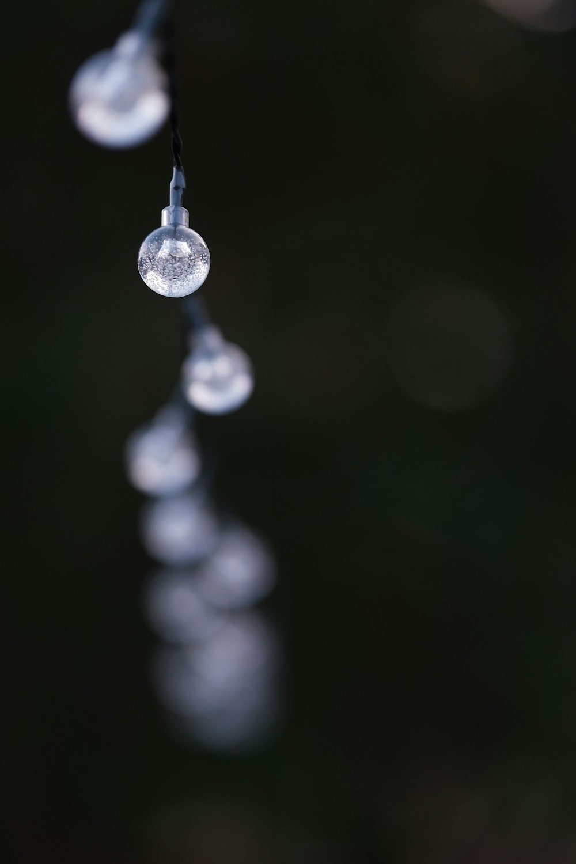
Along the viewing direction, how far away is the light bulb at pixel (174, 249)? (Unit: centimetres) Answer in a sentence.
Relative to the camera, the light bulb at pixel (174, 249) sits at a depth of 25.0 centimetres.
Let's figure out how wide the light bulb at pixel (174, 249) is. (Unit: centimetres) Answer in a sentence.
The estimated width of the light bulb at pixel (174, 249) is 1.9 centimetres.
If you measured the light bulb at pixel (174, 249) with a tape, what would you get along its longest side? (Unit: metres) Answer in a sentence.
Measured end to end, the light bulb at pixel (174, 249) is approximately 0.036 metres.
